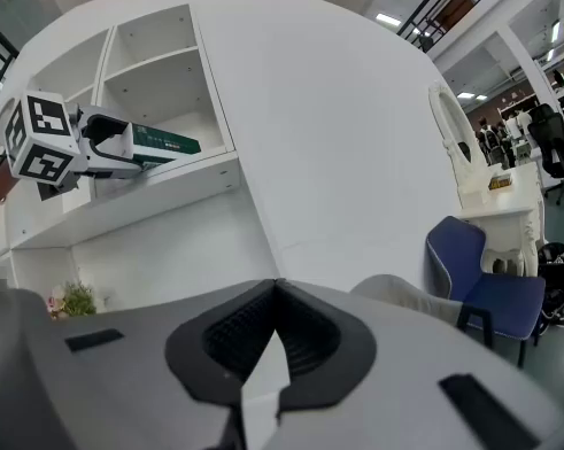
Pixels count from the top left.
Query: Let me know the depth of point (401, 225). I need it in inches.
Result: 26.0 in
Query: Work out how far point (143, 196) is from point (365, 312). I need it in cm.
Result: 39.3 cm
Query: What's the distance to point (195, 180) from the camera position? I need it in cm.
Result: 31.8 cm
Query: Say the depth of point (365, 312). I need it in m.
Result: 0.074 m
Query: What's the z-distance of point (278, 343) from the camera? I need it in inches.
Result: 19.4 in
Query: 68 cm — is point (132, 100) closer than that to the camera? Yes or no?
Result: Yes
